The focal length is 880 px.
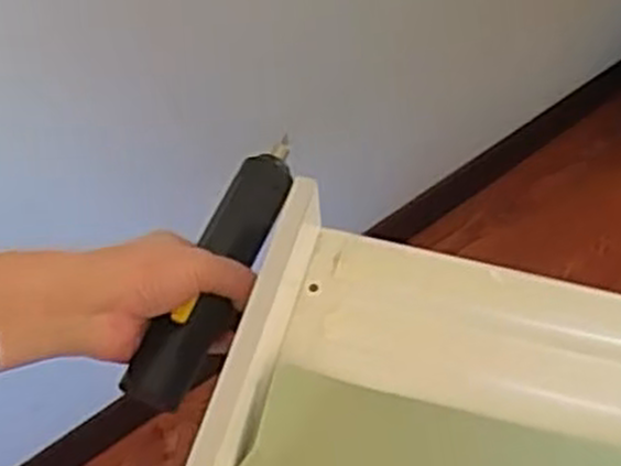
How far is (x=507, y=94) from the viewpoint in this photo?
1.38 meters

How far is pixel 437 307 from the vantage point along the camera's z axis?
1.703ft

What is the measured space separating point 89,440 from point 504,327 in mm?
850

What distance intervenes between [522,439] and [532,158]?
1020 mm

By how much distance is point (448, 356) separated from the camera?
508 millimetres

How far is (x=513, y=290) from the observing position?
52.2 cm

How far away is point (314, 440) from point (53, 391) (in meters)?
0.53

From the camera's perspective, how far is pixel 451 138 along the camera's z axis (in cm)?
138.9

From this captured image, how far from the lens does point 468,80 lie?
4.505ft

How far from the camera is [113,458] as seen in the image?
1.16 m

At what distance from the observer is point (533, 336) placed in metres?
0.51

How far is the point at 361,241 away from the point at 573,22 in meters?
0.96

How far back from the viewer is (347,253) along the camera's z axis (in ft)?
1.78

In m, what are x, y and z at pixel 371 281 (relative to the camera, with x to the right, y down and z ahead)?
(0.038, 0.029, 0.534)

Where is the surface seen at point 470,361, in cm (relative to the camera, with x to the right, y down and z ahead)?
(9.3, 7.3, 50.5)

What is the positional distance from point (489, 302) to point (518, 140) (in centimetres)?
87.2

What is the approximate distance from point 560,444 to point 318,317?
154mm

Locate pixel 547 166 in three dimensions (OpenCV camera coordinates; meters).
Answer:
(0.405, -0.112, 1.457)
